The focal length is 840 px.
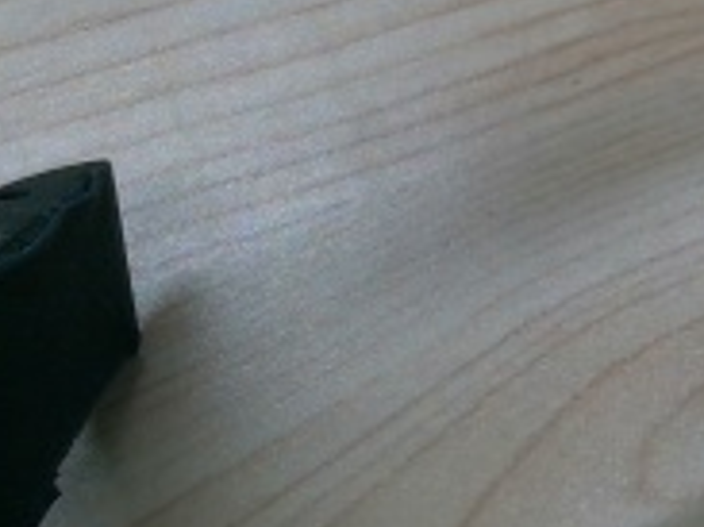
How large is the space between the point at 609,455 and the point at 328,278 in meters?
0.049

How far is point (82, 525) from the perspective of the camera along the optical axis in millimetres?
123

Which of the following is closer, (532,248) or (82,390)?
(82,390)

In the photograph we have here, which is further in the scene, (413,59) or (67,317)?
(413,59)

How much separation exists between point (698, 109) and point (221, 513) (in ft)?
0.318

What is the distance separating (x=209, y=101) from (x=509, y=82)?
0.049 m

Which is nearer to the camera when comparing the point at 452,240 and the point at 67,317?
the point at 67,317

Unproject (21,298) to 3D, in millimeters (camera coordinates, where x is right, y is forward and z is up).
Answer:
(-29, 79, -3)

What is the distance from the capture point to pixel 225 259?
131 mm

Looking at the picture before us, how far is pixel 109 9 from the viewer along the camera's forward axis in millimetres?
143

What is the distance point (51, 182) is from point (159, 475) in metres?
0.050

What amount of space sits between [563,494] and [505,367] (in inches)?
0.78

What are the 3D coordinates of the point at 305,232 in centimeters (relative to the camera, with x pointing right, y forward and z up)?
(-0.7, 13.1, 0.5)

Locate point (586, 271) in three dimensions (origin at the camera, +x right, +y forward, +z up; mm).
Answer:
(36, 126, -1)

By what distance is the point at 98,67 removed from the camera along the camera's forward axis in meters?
0.140

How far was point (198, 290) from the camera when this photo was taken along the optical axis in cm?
13.0

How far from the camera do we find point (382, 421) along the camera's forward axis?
0.404 feet

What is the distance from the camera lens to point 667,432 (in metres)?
0.119

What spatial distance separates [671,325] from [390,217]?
0.046 m

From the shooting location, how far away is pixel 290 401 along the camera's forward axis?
12.5 centimetres

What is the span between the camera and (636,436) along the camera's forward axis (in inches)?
4.71
